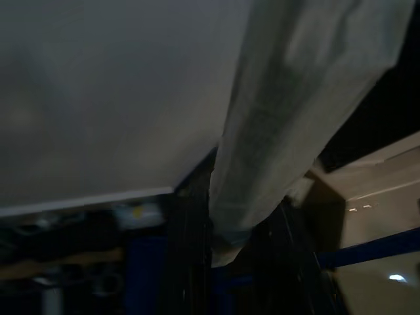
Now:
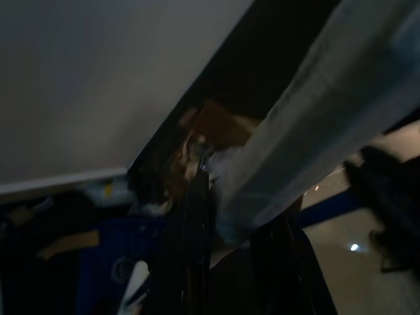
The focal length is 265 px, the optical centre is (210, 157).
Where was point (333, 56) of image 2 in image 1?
on the gripper
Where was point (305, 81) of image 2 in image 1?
on the gripper
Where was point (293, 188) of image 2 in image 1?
on the gripper
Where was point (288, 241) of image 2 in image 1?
on the gripper
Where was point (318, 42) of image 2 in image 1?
on the gripper
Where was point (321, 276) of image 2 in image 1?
on the gripper
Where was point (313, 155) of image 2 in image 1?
on the gripper
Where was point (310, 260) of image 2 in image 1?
on the gripper
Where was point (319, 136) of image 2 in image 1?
on the gripper
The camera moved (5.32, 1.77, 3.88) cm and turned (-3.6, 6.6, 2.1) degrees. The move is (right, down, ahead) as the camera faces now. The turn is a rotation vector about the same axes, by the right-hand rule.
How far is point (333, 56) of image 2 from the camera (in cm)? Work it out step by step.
In image 1: it moves with the camera, so can't triangulate
Depth by eye: about 5.2 cm
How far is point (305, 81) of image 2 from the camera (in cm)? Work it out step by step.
In image 1: it moves with the camera, so can't triangulate
Depth by eye: about 5.9 cm
